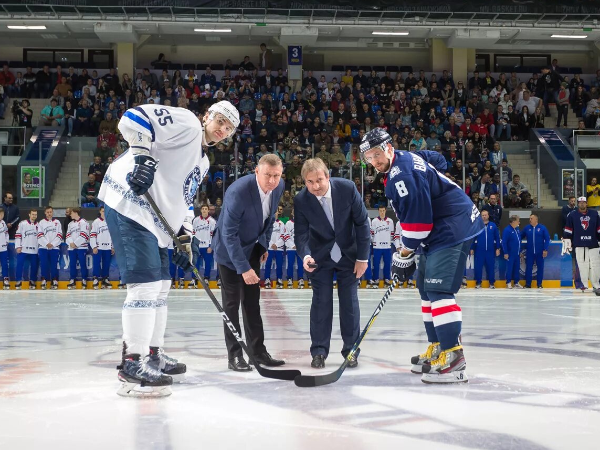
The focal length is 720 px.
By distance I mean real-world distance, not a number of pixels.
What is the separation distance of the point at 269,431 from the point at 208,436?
0.25m

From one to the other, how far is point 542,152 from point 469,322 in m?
9.46

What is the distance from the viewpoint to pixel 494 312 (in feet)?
27.7

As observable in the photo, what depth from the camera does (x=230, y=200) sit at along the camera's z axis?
457 cm

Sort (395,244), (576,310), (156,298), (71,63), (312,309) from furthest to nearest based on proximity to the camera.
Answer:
(71,63) > (395,244) > (576,310) > (312,309) > (156,298)

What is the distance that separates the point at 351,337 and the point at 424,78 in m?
18.0

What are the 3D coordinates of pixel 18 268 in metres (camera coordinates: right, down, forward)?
(-5.42, 0.84, 13.96)

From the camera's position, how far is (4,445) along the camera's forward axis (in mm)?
2715

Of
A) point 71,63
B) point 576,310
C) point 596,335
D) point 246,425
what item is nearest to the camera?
point 246,425

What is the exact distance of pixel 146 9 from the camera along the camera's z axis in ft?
65.7

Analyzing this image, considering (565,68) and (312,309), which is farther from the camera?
(565,68)

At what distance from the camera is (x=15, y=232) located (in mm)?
14384

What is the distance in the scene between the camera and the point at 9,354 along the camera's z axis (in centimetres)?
498

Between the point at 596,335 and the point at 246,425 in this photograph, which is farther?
the point at 596,335

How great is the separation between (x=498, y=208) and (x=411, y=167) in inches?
450

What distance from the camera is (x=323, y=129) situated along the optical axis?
18.2m

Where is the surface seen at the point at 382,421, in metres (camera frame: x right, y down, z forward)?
(0.35, 0.84, 3.09)

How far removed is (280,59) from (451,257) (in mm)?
20836

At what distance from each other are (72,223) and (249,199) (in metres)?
10.4

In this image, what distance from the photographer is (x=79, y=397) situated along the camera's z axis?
3583 mm

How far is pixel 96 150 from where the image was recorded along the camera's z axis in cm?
1527

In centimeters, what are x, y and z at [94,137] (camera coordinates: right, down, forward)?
(-469, -200, 1652)

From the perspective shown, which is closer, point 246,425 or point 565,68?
point 246,425
